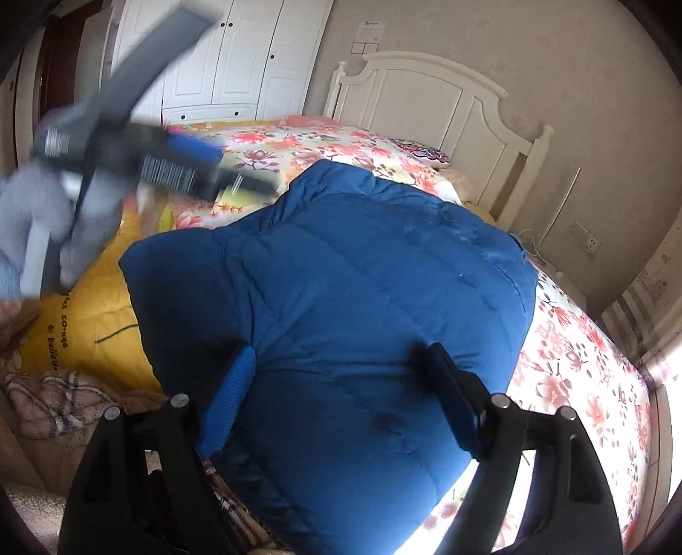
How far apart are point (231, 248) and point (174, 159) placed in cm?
6.9

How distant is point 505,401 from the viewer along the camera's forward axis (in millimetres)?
67

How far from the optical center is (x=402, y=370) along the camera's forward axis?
114mm

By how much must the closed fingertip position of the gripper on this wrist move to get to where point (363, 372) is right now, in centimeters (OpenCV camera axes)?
(0.9, 0.4, -1.7)

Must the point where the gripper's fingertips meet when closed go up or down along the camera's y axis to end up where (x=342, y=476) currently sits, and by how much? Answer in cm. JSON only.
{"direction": "down", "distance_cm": 3.5}

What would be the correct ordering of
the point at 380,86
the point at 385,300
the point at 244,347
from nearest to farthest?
the point at 244,347 → the point at 385,300 → the point at 380,86

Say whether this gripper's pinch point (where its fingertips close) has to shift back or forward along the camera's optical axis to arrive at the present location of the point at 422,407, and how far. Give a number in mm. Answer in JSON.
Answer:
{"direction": "back", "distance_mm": 28}

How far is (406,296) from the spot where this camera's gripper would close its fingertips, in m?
0.05

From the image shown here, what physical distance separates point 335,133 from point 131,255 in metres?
0.59

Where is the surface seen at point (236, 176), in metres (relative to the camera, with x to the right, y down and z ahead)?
(-0.063, -0.063, 0.143)

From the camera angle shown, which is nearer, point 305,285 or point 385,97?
point 305,285

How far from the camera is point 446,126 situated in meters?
1.13

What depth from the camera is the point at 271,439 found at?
0.09m

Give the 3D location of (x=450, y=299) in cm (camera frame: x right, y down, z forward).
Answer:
(6.5, 1.1, 14.7)

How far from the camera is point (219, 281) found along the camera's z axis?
0.14 metres

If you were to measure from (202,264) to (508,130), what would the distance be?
1.32 metres

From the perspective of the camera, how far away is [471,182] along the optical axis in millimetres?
1121

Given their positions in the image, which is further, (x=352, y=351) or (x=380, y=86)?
(x=380, y=86)

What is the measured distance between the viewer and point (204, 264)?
145 millimetres

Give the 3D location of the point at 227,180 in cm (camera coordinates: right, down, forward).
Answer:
(-6.6, -5.8, 13.6)

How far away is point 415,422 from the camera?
0.10m

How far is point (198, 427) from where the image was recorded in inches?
2.41

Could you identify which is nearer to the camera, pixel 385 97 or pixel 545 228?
pixel 545 228

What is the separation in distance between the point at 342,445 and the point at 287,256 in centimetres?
10.7

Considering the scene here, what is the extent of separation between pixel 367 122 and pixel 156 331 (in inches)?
69.71

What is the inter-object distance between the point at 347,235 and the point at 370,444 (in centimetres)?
12.6

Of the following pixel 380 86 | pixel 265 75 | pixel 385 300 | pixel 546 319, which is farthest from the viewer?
pixel 265 75
